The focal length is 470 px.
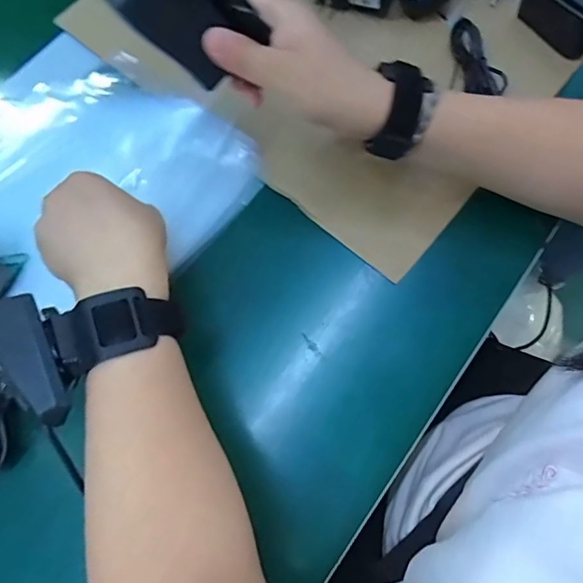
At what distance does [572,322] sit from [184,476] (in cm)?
97.9

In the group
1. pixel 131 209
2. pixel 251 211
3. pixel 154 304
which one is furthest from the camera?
pixel 251 211

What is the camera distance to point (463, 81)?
0.404m

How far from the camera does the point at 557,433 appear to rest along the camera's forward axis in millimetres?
225

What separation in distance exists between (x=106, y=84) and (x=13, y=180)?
106mm

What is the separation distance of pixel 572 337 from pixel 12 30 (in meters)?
1.774

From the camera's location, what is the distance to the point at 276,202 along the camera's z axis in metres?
0.384

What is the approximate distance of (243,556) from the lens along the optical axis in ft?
0.830

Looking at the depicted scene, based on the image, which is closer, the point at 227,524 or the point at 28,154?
the point at 227,524

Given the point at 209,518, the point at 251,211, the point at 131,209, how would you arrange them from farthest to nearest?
the point at 251,211
the point at 131,209
the point at 209,518

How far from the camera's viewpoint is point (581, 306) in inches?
37.52

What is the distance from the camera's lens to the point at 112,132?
39.7 centimetres

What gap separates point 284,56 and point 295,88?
18mm

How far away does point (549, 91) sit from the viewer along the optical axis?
0.432m

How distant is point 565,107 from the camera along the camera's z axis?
29.8 cm

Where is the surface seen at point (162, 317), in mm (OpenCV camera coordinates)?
(-72, 14, 281)

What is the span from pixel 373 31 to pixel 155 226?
294mm

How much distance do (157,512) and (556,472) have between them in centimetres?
19.6

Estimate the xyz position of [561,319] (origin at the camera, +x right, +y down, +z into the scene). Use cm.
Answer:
(61.4, 6.3, 100.4)

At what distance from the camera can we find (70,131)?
1.303 feet

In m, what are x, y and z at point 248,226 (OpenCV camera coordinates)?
(-0.033, -0.052, 0.384)

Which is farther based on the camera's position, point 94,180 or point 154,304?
point 94,180

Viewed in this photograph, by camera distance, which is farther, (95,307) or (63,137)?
(63,137)
